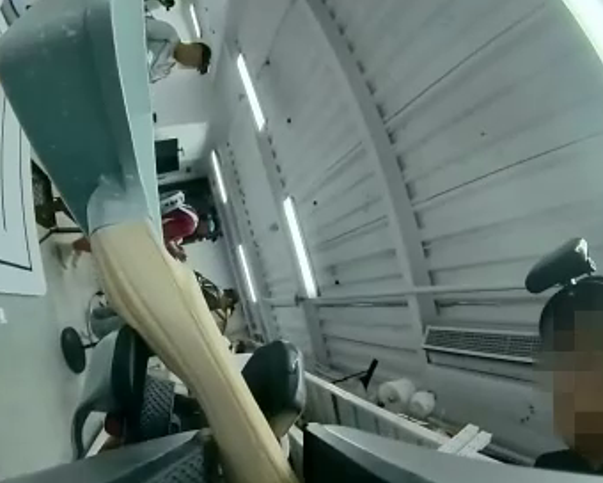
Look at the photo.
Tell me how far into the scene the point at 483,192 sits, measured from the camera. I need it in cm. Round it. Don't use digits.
Two hundred centimetres.

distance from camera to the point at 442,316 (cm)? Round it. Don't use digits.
Two hundred nine centimetres.

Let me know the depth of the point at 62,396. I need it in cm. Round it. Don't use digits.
One hundred thirty-six centimetres.

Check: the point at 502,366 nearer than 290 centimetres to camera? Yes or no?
Yes.

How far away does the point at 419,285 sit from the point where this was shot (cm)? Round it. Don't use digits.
Two hundred thirty-six centimetres.

